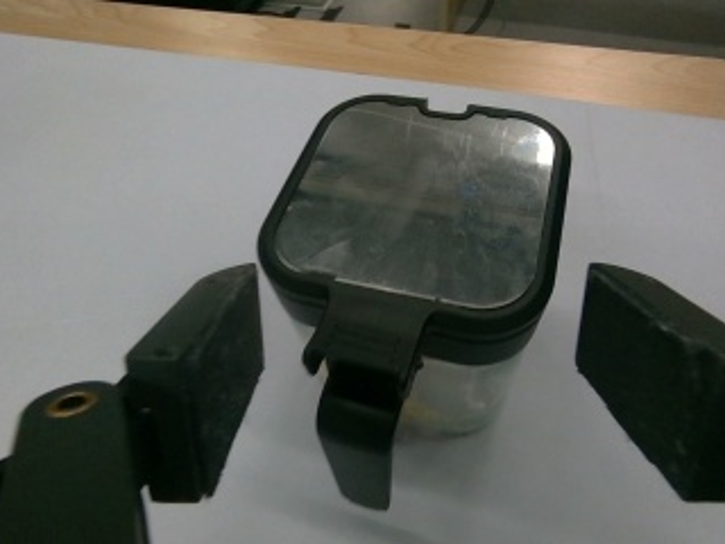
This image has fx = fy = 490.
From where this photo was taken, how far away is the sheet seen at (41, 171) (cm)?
About 28.0 cm from the camera.
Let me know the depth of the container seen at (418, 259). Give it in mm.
Somewhere near 112 mm.
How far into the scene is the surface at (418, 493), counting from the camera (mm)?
Estimated at 166 mm.
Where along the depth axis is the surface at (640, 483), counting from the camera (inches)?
It's roughly 6.2 in from the lens.
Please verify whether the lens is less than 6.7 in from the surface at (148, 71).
no
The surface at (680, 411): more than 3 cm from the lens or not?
yes
